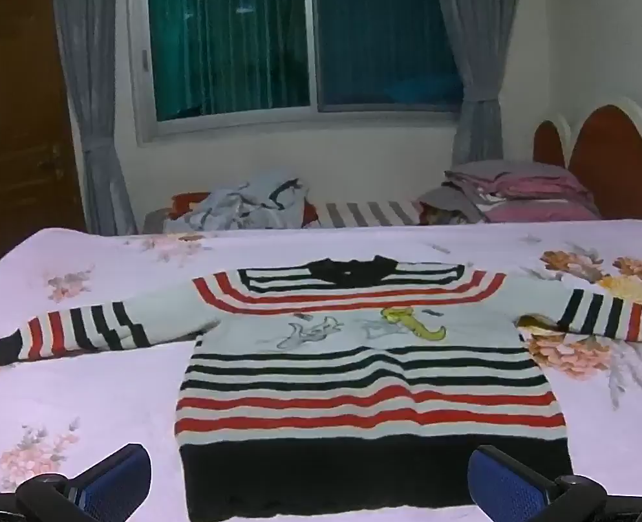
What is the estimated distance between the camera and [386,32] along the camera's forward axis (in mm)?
2203

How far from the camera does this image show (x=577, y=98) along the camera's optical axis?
1.963 m

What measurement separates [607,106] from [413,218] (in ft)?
3.235

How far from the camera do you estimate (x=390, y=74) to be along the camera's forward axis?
2277mm

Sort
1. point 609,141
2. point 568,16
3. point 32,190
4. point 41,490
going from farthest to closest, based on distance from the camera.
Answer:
point 32,190, point 568,16, point 609,141, point 41,490

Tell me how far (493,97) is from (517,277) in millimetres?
1748

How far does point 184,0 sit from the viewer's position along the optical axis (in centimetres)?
206.4

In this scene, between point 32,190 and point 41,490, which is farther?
point 32,190

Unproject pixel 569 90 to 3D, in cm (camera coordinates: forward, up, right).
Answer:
(202.6, 86.9, 119.1)

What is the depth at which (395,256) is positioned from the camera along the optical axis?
89.5cm

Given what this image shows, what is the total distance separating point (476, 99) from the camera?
221.6cm

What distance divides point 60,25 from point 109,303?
1.850 meters

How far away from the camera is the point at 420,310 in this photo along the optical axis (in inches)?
27.21

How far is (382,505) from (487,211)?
4.237 ft

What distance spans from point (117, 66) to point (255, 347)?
2.050 meters

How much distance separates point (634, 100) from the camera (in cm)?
153.5

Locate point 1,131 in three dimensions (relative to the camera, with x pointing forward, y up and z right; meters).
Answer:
(2.101, 0.755, -1.676)

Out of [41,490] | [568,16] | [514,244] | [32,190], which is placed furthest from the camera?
[32,190]

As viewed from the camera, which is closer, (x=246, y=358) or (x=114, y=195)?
(x=246, y=358)

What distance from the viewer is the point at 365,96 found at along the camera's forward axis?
2309 mm

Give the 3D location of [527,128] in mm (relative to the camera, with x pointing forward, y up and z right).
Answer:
(2304, 721, 1067)

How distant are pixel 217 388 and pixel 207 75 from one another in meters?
2.054

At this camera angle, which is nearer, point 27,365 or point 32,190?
point 27,365
